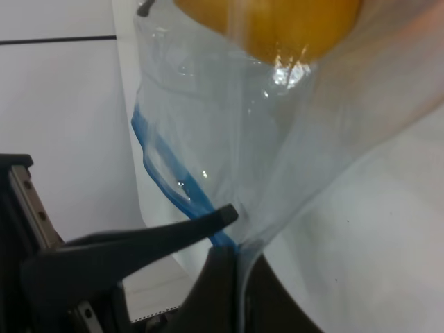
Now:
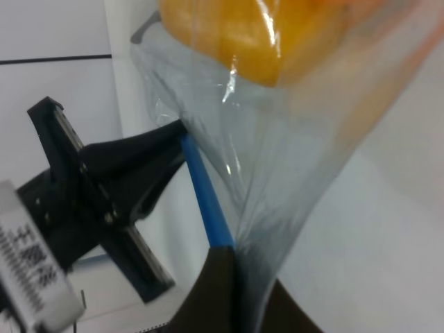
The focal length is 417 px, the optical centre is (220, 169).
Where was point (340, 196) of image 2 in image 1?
[367, 182]
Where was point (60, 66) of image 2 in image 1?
[64, 46]
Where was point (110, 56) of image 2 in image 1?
[115, 37]
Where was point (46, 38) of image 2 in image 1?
[49, 17]
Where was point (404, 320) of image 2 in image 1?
[436, 315]
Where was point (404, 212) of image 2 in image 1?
[442, 199]
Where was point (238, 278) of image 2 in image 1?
on the gripper
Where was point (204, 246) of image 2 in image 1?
hidden
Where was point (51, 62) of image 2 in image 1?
[55, 42]
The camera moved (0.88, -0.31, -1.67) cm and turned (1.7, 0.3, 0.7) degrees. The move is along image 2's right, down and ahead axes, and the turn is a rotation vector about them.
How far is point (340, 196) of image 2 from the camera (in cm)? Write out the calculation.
Same point in image 1: (367, 182)
Lens distortion: small
Without the rotation = (367, 182) rotated by (-1.7, -0.3, -0.7) degrees = (365, 193)
Shift in x = 365 - 340 = 25 px
Pixels from centre = 365 - 220 = 145 px
Depth = (focal length * move right - pixels from centre * move ahead) / shift = (417 * 0.88 - 145 * (-1.67)) / 25 = (366.96 - (-242.15)) / 25 = 609.11 / 25 = 24.4 cm
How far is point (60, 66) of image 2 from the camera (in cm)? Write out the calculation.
Same point in image 1: (64, 46)
Lens distortion: small
Without the rotation = (64, 46) rotated by (-1.7, -0.3, -0.7) degrees = (61, 61)
Shift in y = 61 - 66 = -5 px, too small to triangulate
Depth by eye ~ 68.3 cm
